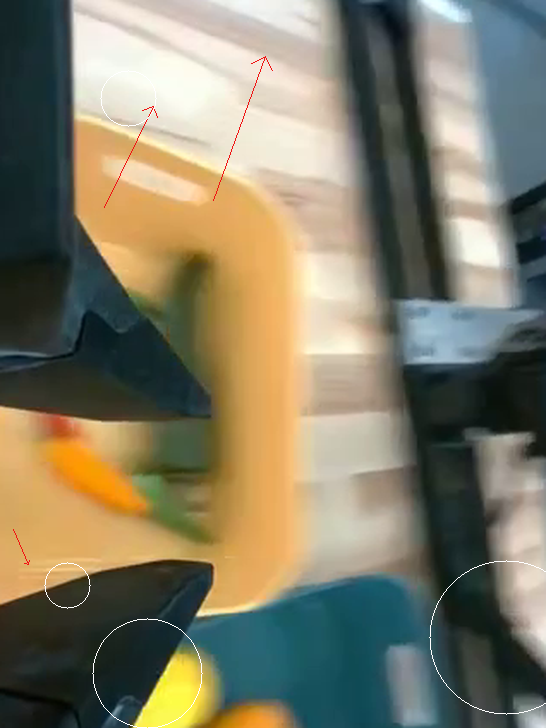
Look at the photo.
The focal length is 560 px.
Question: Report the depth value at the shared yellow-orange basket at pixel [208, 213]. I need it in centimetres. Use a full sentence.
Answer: The distance from the camera to the shared yellow-orange basket at pixel [208, 213] is 30.1 cm.

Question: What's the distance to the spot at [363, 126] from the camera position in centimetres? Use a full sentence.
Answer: The distance from the camera to the spot at [363, 126] is 47.0 cm.

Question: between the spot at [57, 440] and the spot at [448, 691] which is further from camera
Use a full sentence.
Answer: Of the spot at [57, 440] and the spot at [448, 691], the one sitting further away is the spot at [448, 691].

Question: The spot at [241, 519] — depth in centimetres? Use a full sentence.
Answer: The spot at [241, 519] has a depth from the camera of 28.6 cm.

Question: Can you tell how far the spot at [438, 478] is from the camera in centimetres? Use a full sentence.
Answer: The spot at [438, 478] appears at a camera distance of 41.5 cm.

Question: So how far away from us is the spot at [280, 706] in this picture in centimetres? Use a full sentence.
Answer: Measured from the camera, the spot at [280, 706] is 30.7 cm away.

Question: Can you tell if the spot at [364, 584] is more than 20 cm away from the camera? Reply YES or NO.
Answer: YES

